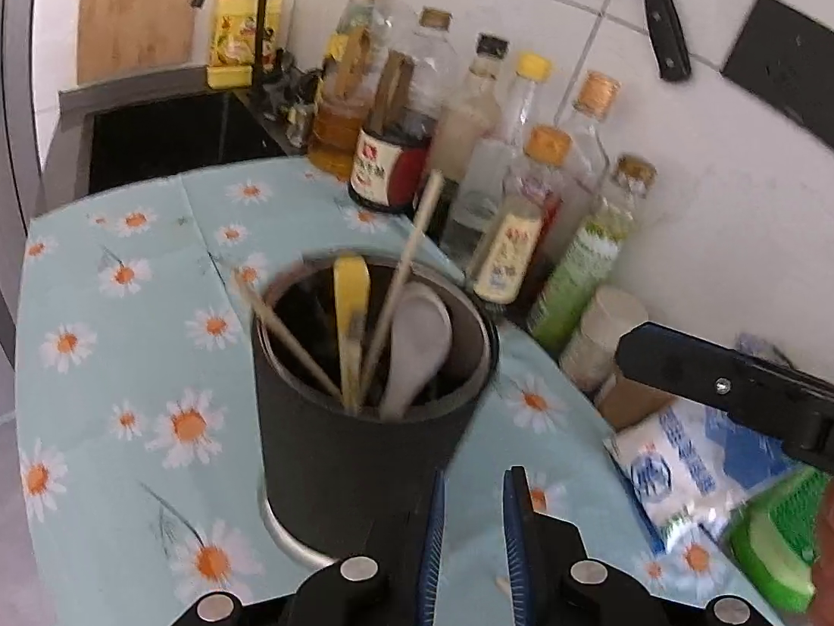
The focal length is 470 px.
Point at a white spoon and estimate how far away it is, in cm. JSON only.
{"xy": [417, 345], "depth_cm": 22.8}
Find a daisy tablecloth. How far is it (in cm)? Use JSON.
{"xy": [95, 345], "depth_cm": 30.0}
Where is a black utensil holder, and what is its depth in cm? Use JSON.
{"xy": [367, 419], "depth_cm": 15.7}
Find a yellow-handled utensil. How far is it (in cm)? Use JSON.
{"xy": [351, 315], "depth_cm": 22.1}
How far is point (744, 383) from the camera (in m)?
0.130
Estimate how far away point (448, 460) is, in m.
0.213
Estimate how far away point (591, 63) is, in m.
0.375
